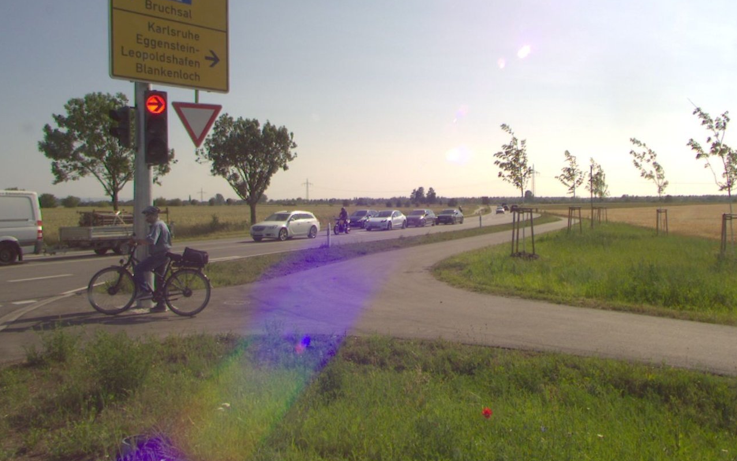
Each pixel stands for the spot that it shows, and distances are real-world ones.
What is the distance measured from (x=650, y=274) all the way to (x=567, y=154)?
2003 centimetres

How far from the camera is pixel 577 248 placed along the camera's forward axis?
2544 centimetres

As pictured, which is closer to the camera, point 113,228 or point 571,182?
point 113,228

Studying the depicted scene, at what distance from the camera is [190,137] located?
32.8ft

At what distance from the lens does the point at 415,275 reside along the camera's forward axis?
15895 mm

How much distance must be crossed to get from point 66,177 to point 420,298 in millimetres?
33166

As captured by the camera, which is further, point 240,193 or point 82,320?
point 240,193

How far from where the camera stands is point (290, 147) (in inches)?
1960

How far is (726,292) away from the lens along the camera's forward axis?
12442mm

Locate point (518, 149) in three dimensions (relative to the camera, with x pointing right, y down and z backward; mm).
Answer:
(5702, -2964, -21359)

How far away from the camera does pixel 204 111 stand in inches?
383

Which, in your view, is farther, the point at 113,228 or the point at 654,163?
the point at 654,163

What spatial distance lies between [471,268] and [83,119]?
31335 mm

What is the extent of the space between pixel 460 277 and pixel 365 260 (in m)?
5.26

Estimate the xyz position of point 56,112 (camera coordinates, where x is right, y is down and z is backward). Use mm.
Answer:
(-19743, -7158, -35974)

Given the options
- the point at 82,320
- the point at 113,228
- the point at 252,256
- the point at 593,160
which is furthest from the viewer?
the point at 593,160

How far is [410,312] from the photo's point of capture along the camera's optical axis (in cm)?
978

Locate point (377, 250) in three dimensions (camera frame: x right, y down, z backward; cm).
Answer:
(38, 80, -2374)

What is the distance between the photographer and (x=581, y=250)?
24.8 m

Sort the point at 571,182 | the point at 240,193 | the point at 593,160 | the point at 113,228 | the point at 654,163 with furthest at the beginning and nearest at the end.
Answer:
the point at 240,193
the point at 593,160
the point at 654,163
the point at 571,182
the point at 113,228

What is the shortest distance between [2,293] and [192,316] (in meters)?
4.62

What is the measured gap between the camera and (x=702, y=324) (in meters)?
9.23

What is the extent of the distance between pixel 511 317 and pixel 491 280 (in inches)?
165
